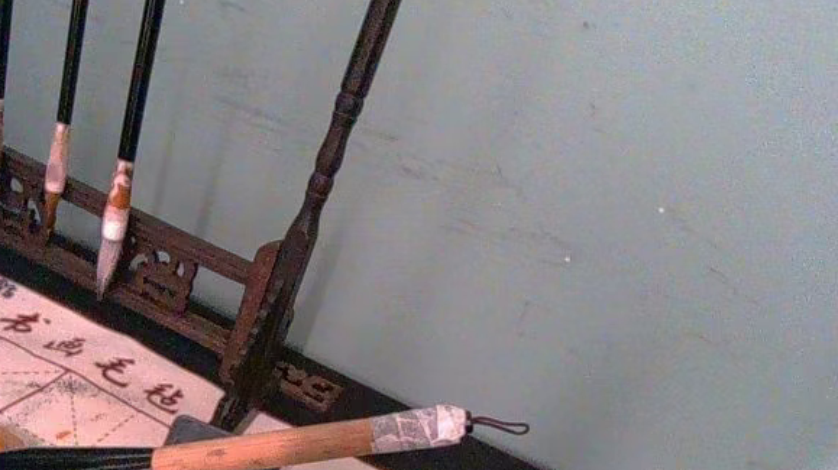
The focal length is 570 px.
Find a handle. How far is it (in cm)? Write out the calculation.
Position in the image: (440, 425)
Edges: (152, 464), (466, 422)
Size in the image = √((466 - 152)² + (464 - 422)²) = 317 px
Actual size ≈ 11.5 cm
Distance from the camera = focal length × actual size / size in the image = 570 × 11.5 / 317 = 20.7 cm
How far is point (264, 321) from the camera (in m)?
0.30
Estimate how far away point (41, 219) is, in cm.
33.3
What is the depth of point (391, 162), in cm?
39.5
